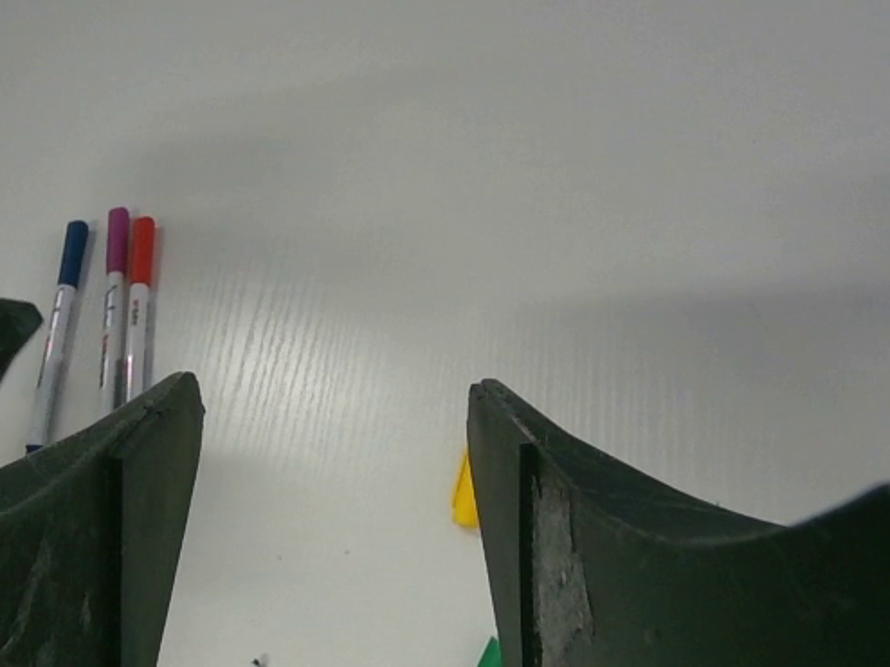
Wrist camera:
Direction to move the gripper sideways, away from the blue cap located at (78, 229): right.
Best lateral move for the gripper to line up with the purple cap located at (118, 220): left.
